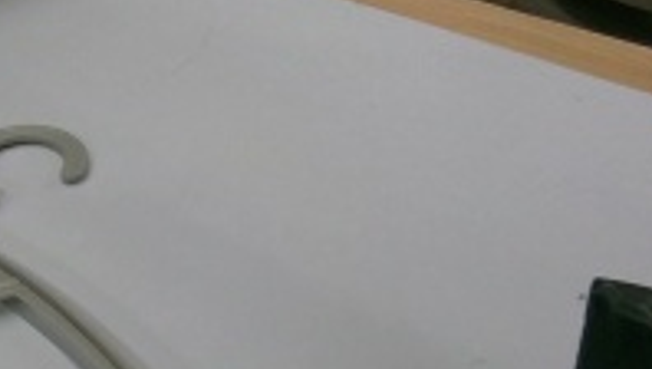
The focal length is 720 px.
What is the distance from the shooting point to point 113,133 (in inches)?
13.97

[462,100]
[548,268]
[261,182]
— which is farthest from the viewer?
[462,100]

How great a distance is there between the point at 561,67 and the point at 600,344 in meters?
0.358

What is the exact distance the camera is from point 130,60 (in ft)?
1.353

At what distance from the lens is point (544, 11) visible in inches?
72.43

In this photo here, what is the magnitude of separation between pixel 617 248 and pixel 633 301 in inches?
9.47

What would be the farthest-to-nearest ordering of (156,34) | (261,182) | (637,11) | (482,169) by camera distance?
(637,11)
(156,34)
(482,169)
(261,182)

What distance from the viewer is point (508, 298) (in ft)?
0.951

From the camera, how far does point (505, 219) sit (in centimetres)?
32.8

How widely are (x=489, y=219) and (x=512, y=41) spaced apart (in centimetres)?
19.7

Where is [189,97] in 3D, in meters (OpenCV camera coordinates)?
(-0.074, -0.047, 0.385)

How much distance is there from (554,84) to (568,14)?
1.512 metres

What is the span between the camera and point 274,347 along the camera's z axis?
0.258 metres

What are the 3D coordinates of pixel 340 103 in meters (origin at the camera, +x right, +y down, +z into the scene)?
(0.006, -0.041, 0.390)

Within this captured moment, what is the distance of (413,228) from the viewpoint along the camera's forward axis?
31.7 cm

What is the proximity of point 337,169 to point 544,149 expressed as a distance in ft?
0.329

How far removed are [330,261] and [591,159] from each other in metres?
0.144

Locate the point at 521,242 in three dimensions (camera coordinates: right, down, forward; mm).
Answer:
(79, 25, 317)

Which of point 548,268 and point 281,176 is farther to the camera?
point 281,176

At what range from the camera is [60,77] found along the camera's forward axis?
393mm

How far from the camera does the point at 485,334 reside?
27.4 cm

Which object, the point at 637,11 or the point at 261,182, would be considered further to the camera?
the point at 637,11

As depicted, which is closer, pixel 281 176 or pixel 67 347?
pixel 67 347
